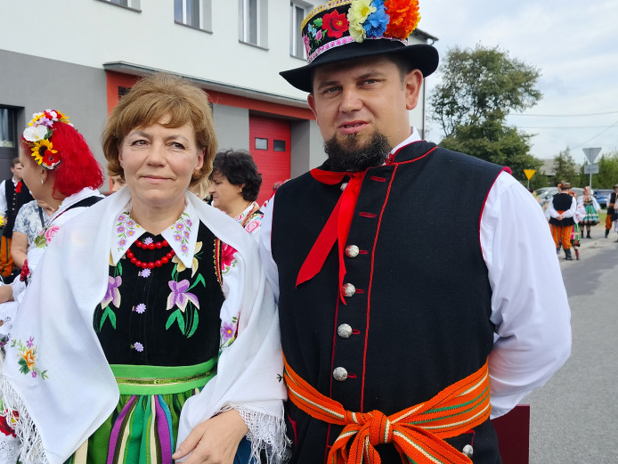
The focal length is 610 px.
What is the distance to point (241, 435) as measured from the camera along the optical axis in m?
1.67

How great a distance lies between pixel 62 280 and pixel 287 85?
544 inches

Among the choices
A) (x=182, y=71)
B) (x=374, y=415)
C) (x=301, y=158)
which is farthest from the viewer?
(x=301, y=158)

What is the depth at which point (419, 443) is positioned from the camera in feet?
5.00

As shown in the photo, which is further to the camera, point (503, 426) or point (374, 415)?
point (503, 426)

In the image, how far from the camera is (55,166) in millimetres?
2991

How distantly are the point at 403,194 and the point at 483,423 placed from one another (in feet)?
2.17

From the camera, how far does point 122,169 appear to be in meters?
2.03

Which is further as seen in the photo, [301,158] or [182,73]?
[301,158]

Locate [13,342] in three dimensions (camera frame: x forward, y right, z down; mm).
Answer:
(1772, -896, 335)

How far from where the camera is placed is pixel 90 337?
1.70m

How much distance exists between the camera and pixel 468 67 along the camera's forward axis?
120 ft

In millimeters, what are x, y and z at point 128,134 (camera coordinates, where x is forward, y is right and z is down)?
(1817, -547, -297)

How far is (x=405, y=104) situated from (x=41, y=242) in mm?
1279

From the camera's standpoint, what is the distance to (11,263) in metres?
4.47

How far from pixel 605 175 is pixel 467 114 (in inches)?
851

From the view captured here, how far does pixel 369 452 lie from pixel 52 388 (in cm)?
91

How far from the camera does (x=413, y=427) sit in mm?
1557

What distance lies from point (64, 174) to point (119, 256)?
55.0 inches

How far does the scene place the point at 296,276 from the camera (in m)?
1.76

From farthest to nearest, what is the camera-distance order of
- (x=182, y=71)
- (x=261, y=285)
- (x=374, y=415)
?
(x=182, y=71), (x=261, y=285), (x=374, y=415)

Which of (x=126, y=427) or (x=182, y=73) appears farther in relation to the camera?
(x=182, y=73)

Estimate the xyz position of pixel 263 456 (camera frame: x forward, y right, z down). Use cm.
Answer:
(180, -14, 67)
